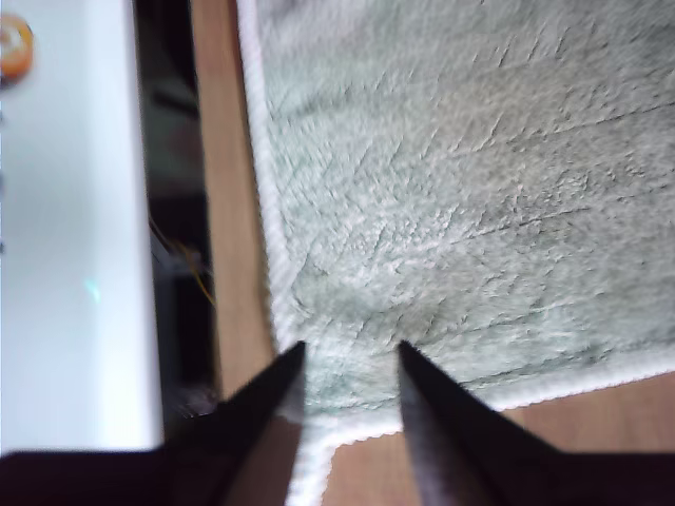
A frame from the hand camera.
The range from the camera to point [561, 255] is 22.6 cm.
Point [218, 477] sits 6.7 cm from the camera.
Point [218, 477] and point [642, 221] are 24.0 cm apart.
